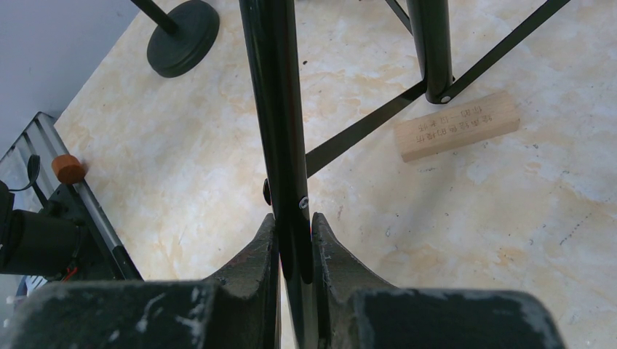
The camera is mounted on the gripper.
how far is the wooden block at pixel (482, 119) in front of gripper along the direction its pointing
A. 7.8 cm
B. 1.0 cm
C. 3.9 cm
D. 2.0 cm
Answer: A
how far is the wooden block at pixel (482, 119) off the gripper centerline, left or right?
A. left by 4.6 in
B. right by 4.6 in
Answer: B
